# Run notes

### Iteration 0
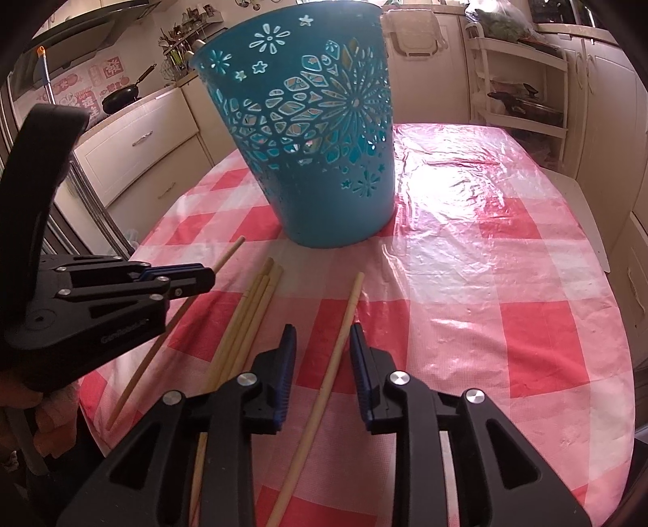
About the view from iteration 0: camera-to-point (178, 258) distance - 23 cm
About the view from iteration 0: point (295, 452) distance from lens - 9 cm

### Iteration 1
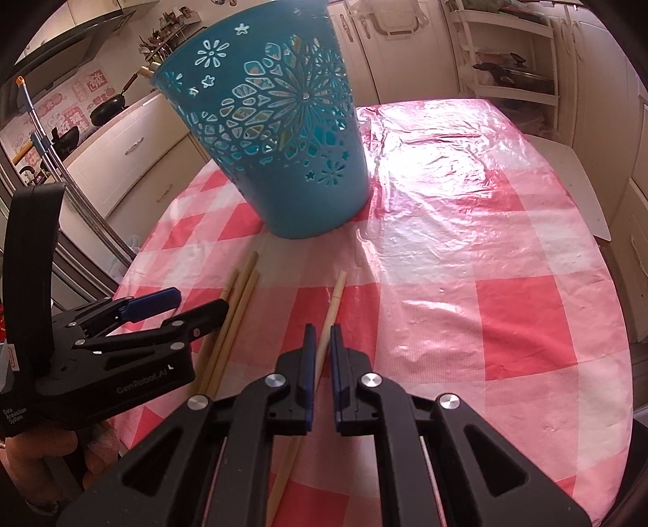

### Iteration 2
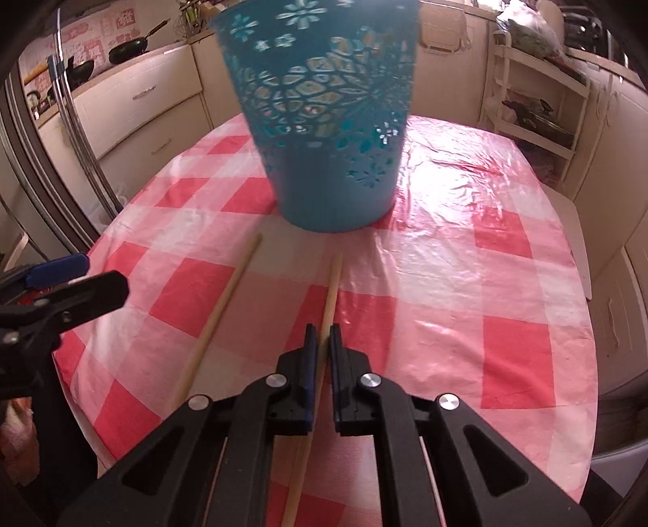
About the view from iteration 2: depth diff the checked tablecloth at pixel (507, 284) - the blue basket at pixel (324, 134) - 2 cm
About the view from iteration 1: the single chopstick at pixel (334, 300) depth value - 15 cm
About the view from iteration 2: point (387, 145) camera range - 13 cm
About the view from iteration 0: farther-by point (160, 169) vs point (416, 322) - 91 cm
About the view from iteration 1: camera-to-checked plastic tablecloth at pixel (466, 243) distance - 14 cm
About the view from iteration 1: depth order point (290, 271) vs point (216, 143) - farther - point (290, 271)
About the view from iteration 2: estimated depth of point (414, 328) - 13 cm
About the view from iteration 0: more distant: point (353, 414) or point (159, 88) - point (159, 88)
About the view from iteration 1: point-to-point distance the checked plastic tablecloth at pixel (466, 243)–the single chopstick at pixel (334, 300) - 9 cm
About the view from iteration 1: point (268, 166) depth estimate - 14 cm
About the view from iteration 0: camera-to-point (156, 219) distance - 108 cm
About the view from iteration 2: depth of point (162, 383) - 12 cm
